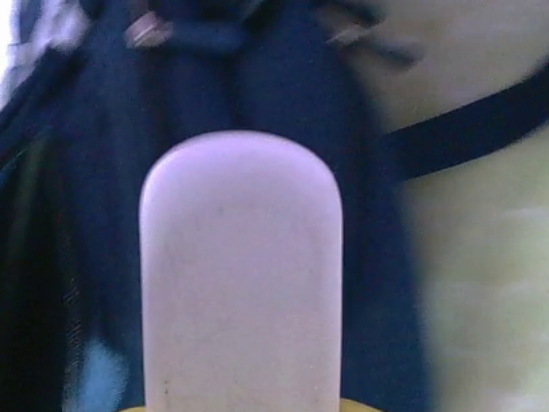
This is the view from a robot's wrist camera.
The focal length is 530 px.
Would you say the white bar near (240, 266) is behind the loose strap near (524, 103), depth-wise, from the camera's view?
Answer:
no
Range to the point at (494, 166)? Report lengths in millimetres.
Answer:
It's 235 millimetres away.
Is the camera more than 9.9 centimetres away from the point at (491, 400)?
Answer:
yes
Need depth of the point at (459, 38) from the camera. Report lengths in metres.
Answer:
Maybe 0.248 metres.
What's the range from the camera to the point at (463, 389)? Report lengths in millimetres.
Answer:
Maybe 238 millimetres.
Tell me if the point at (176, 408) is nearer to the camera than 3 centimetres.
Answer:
no
